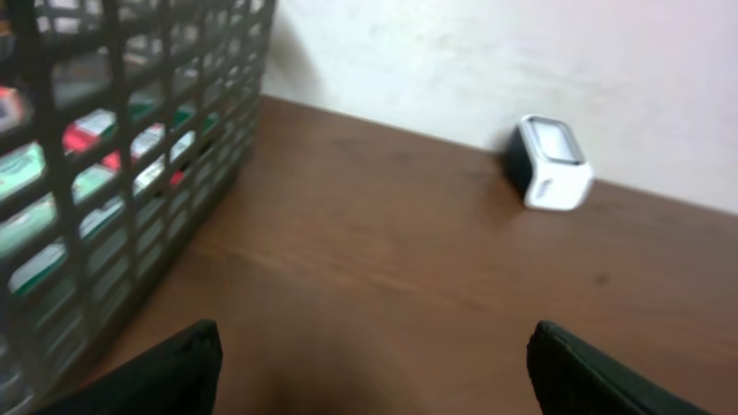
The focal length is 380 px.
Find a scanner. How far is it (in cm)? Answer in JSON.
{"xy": [551, 161], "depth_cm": 49.1}
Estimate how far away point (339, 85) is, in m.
0.586
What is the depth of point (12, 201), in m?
0.118
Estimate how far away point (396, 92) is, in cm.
58.7
